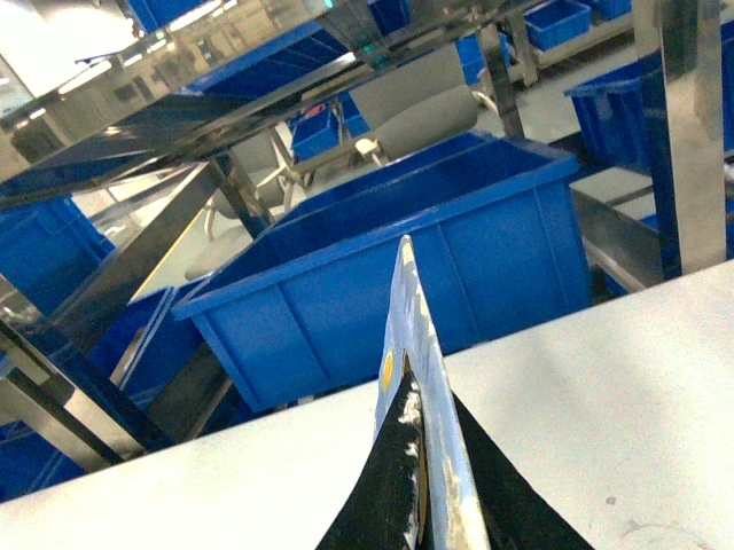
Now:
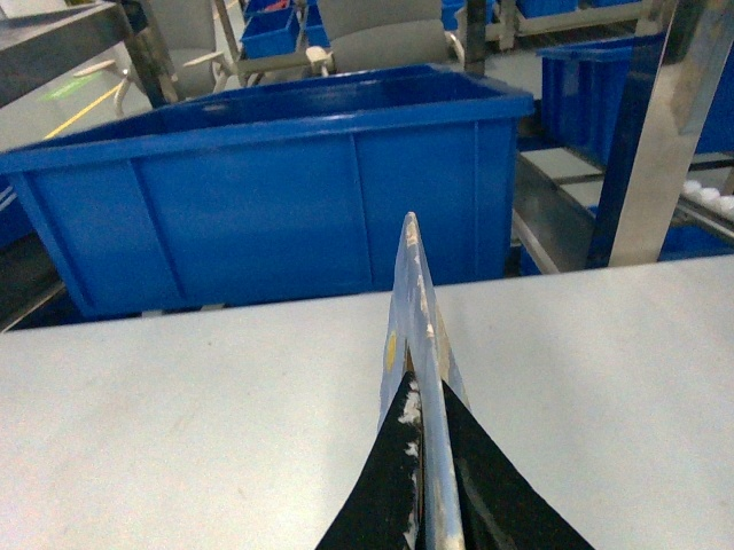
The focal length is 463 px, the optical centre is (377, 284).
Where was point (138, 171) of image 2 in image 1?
[282, 290]
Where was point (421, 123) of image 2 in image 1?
[490, 200]
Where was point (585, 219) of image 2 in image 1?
[649, 235]
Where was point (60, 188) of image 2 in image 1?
[228, 317]
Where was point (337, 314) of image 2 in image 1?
[462, 365]
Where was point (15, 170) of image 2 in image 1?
[197, 311]
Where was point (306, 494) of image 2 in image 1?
hidden
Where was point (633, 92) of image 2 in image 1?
[656, 137]
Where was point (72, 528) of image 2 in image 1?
out of view
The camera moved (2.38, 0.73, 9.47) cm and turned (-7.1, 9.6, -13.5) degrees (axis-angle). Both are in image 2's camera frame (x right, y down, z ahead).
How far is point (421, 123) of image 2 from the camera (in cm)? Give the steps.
Match in image 1: (490, 200)
Lens distortion: small
Without the rotation = (490, 200) rotated by (7.1, -9.6, 13.5) degrees = (436, 163)
Disparity in y = 163 - 123 = 40 px
Pixels from centre = 163 - 284 = -121 px
Depth = (focal length * move down - pixels from centre * move ahead) / disparity = (463 * 0.73 - (-121) * 9.47) / 40 = (337.99 - (-1145.87)) / 40 = 1483.86 / 40 = 37.1 cm
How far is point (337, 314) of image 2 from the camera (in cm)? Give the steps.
Match in image 1: (462, 365)
Lens distortion: small
Without the rotation = (462, 365) rotated by (7.1, -9.6, 13.5) degrees = (369, 315)
Disparity in x = 369 - 337 = 32 px
Pixels from centre = 369 - 377 = -8 px
Depth = (focal length * move right - pixels from centre * move ahead) / disparity = (463 * 2.38 - (-8) * 9.47) / 32 = (1101.94 - (-75.76)) / 32 = 1177.7 / 32 = 36.8 cm
